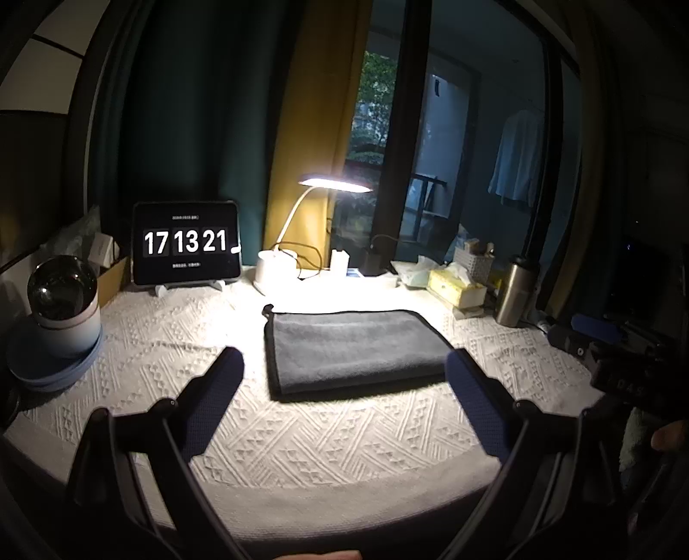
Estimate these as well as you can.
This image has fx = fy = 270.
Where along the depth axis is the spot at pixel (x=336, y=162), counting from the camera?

23 in.

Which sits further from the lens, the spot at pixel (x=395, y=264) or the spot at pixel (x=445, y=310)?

The spot at pixel (x=395, y=264).

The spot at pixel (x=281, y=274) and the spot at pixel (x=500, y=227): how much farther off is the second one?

54 in.

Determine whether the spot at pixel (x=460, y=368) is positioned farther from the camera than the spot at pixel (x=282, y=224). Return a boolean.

False

